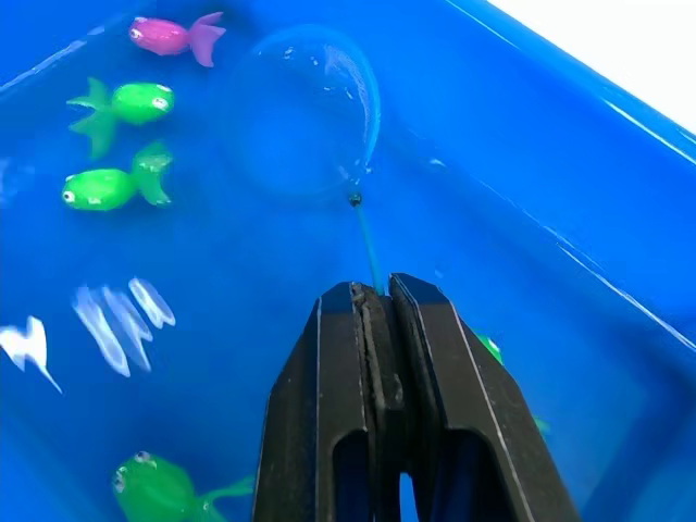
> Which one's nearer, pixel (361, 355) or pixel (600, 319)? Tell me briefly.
Pixel (361, 355), I think.
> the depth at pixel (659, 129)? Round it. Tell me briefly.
Around 12 cm.
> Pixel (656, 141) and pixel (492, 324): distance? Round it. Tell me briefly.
Roughly 7 cm in a straight line.
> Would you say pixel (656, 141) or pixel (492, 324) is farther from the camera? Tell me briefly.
Pixel (492, 324), I'd say.
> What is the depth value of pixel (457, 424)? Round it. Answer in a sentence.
It's about 6 cm away.
